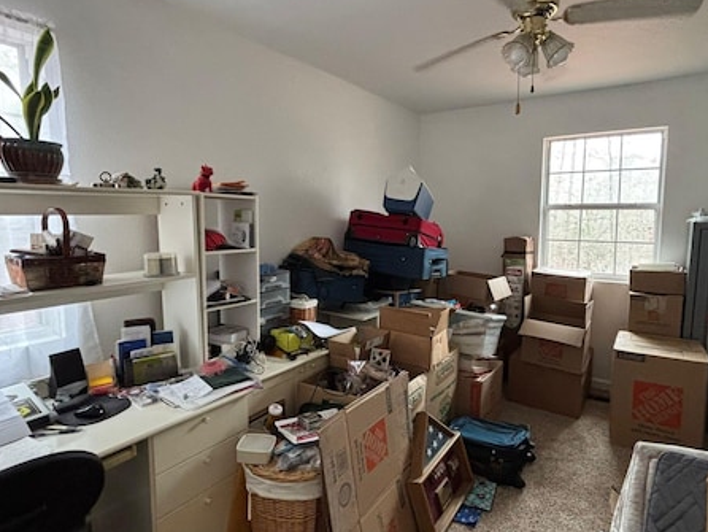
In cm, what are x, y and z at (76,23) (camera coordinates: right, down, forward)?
(-116, -103, 181)

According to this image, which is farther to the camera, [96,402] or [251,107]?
[251,107]

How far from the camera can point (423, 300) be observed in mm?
3119

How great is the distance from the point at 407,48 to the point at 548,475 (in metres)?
2.70

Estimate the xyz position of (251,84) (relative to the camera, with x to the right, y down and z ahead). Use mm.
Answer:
(-602, -1096, 2489)

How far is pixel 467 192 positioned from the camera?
3.83 metres

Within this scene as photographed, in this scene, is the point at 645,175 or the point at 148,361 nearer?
the point at 148,361

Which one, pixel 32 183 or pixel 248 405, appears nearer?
pixel 32 183

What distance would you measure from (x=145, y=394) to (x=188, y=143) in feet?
4.14

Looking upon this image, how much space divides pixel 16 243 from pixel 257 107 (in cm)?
142

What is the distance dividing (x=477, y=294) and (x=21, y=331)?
2.77m

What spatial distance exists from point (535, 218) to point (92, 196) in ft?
10.5

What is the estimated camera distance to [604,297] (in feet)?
10.5

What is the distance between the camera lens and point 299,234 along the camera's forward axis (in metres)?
2.90

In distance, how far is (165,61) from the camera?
2.09 m

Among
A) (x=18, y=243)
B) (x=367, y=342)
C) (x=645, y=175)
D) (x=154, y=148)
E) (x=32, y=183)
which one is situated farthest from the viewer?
(x=645, y=175)

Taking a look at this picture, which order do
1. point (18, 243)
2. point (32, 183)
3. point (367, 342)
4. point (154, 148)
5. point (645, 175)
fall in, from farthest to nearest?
point (645, 175) > point (367, 342) > point (154, 148) > point (18, 243) > point (32, 183)

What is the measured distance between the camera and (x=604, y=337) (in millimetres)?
3253

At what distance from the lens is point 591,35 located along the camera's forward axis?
2.15m

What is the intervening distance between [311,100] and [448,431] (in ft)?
7.65

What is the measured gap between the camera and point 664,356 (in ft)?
7.88

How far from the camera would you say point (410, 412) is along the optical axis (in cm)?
203

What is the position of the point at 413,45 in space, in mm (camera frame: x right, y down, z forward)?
(371, -1332, 2385)
